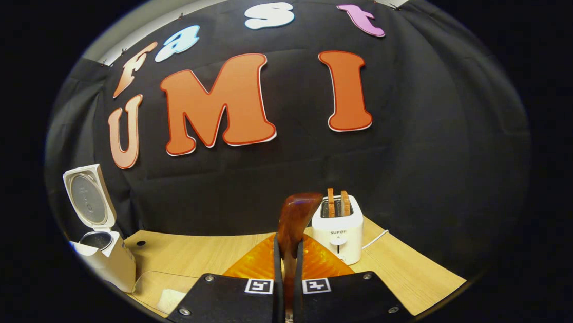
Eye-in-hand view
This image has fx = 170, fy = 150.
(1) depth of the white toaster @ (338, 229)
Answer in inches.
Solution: 12.1 inches
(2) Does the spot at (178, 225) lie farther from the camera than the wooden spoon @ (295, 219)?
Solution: Yes
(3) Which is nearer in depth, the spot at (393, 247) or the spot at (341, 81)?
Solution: The spot at (393, 247)
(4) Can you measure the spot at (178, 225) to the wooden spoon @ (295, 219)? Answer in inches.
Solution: 25.4 inches
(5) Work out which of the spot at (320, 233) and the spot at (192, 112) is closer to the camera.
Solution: The spot at (320, 233)
